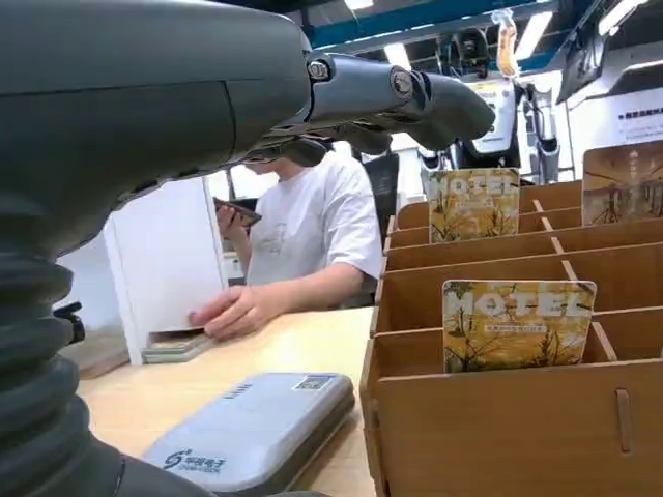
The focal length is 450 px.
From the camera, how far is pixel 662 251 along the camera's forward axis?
0.668 feet

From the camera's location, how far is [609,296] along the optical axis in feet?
0.703

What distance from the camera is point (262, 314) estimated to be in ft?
1.878

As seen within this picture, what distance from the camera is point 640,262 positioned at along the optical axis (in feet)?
0.681

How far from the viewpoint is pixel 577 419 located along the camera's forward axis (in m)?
0.157

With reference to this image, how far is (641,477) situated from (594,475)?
0.66 inches

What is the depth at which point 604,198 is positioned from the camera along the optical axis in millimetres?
234

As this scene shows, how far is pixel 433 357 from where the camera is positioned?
0.647 feet

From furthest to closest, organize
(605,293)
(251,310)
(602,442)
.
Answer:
(251,310)
(605,293)
(602,442)

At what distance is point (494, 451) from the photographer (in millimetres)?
167

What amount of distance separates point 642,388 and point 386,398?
0.096 meters

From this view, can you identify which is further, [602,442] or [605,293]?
[605,293]

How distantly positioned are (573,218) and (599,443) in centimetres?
14.3

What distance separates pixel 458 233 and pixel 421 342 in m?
0.094

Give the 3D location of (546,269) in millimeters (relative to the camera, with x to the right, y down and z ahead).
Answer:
(112, 11, 220)

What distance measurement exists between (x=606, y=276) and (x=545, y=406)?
0.303 feet

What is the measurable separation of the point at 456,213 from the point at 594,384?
0.436 ft

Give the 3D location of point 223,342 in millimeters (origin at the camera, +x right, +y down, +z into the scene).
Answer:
(-126, 110, 537)

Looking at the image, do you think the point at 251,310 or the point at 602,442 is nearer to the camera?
the point at 602,442

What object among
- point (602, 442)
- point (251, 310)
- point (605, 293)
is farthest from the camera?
point (251, 310)

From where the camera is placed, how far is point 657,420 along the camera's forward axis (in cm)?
14.9

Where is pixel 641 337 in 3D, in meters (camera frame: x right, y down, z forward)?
(0.128, 0.037, 0.170)
